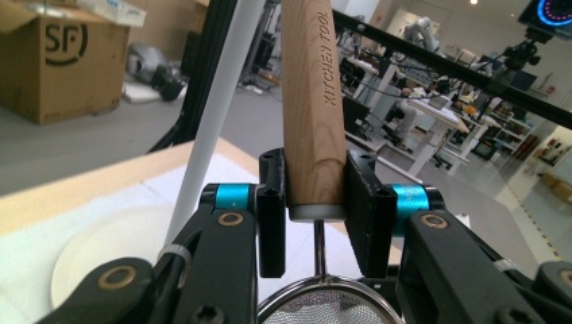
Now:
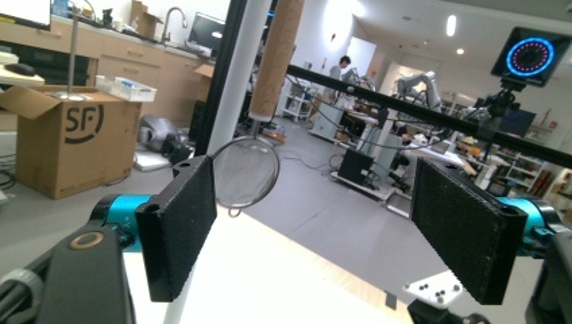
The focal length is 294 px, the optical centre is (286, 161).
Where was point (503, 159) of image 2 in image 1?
[496, 121]
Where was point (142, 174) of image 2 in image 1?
[131, 107]
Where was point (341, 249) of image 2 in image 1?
hidden
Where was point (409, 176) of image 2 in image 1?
[402, 129]
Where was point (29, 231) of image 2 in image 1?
[14, 155]
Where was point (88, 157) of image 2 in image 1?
[73, 83]
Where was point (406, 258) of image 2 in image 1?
hidden
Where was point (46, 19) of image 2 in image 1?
out of view
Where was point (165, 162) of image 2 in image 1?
[155, 95]
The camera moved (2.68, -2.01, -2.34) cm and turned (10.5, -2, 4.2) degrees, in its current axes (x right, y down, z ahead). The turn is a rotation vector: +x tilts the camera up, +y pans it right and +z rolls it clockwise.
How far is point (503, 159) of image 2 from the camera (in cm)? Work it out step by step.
In image 1: (496, 121)
Lens distortion: small
Without the rotation = (496, 121) rotated by (-10.5, 2, -4.2) degrees = (507, 159)
Parallax in x = 507 - 503 = 4 px, too small to triangulate
Depth ≈ 473.3 cm
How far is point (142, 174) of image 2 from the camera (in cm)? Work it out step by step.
In image 1: (131, 107)
Lens distortion: small
Without the rotation = (131, 107) rotated by (-10.5, 2, -4.2) degrees = (144, 173)
Parallax in x = 144 - 142 = 2 px, too small to triangulate
Depth ≈ 204.2 cm
